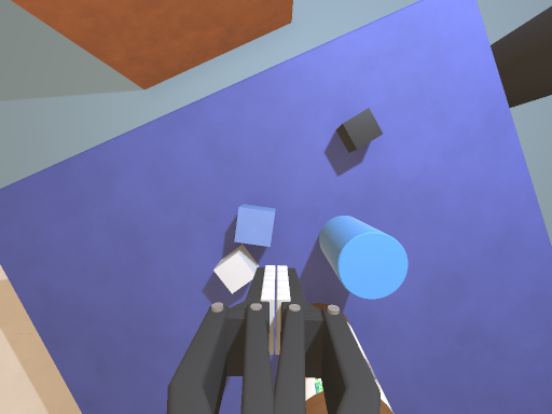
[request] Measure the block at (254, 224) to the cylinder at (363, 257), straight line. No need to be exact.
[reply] 0.09 m
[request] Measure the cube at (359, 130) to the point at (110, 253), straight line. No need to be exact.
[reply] 0.26 m
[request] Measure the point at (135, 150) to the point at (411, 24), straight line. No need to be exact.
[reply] 0.27 m
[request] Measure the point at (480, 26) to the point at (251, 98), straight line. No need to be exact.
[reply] 0.21 m
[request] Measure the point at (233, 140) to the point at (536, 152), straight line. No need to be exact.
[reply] 1.08 m
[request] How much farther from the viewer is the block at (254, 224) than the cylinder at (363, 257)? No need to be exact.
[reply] 0.05 m
